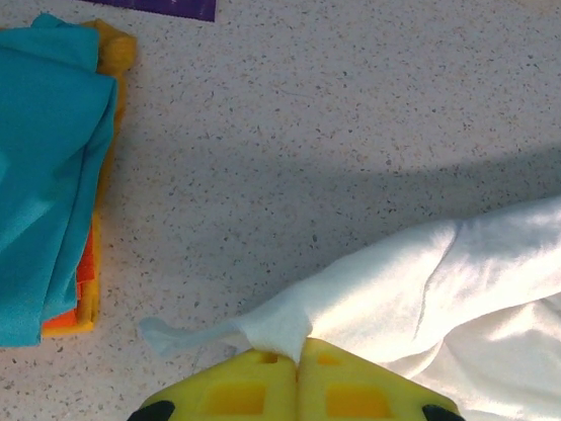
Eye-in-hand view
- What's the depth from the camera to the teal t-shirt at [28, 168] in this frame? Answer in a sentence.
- Looking through the camera, the teal t-shirt at [28, 168] is about 22.5 cm away.
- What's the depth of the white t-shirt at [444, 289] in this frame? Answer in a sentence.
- Looking through the camera, the white t-shirt at [444, 289] is about 21.7 cm away.
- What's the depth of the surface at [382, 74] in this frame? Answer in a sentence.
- Looking through the camera, the surface at [382, 74] is about 32.6 cm away.
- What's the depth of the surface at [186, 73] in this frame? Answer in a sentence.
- Looking through the camera, the surface at [186, 73] is about 31.6 cm away.
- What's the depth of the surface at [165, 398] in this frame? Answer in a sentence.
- Looking through the camera, the surface at [165, 398] is about 6.6 cm away.
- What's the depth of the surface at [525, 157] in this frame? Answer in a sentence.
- Looking through the camera, the surface at [525, 157] is about 31.4 cm away.
